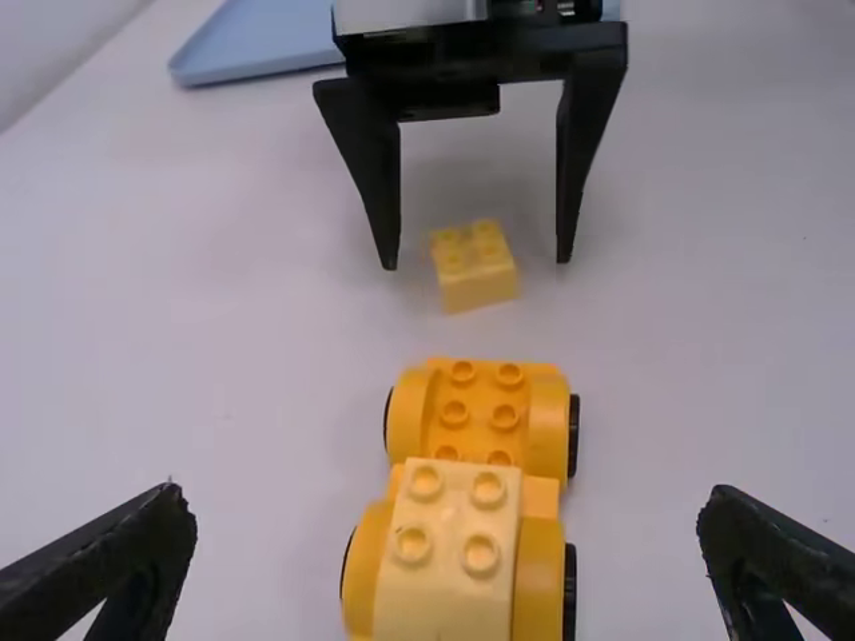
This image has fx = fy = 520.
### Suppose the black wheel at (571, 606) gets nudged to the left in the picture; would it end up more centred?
yes

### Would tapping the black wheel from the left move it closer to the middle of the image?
no

